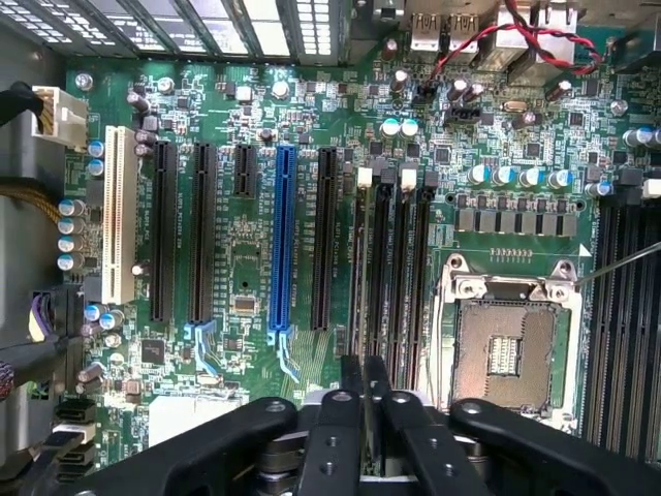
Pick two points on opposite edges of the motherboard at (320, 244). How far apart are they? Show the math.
Real size ≈ 27.0 cm
Endpoints: (66, 262), (597, 226)
Size in the image = sqrt((597 - 66)^2 + (262 - 226)^2) = 532 px
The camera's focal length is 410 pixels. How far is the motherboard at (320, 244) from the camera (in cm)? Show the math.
Depth = focal length * real size / size in the image = 410 * 27.0 / 532 = 20.8 cm
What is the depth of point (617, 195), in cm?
19.4
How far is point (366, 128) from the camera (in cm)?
20.6
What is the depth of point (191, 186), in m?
0.207
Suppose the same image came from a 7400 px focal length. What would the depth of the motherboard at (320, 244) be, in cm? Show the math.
Depth = focal length * real size / size in the image = 7400 * 27.0 / 532 = 375.6 cm
